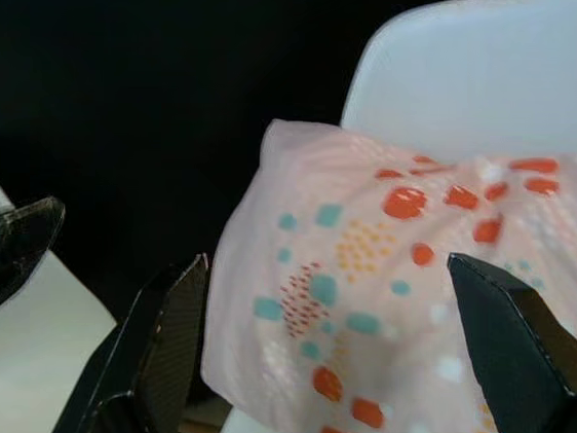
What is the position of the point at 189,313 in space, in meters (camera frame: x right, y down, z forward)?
(-0.022, 0.022, 0.095)

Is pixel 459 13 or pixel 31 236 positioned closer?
pixel 31 236

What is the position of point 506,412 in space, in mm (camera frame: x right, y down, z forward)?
(44, 40, 84)

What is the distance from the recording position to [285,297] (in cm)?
37.0

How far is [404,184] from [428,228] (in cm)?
4.6

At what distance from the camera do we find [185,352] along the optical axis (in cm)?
8.8

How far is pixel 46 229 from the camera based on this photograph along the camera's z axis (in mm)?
118

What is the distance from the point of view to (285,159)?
16.90 inches

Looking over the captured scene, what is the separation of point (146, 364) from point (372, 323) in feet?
0.871

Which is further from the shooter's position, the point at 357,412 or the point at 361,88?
the point at 361,88

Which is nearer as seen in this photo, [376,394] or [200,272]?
[200,272]

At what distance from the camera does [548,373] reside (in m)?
0.071

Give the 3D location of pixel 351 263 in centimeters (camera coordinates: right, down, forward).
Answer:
(5.1, 3.8, 33.7)

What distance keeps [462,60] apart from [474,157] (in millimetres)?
106

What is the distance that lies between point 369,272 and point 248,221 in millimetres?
164

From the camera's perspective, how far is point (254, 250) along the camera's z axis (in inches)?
16.53

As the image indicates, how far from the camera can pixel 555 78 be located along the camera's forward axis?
33.7 cm

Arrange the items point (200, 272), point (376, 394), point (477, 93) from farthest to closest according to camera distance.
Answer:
point (477, 93), point (376, 394), point (200, 272)

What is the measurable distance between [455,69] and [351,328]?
26.4 centimetres

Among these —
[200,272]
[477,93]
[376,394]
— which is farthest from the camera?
[477,93]

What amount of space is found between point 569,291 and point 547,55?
0.207 meters

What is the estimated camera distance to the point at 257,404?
391 millimetres

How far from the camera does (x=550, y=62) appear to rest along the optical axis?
341mm
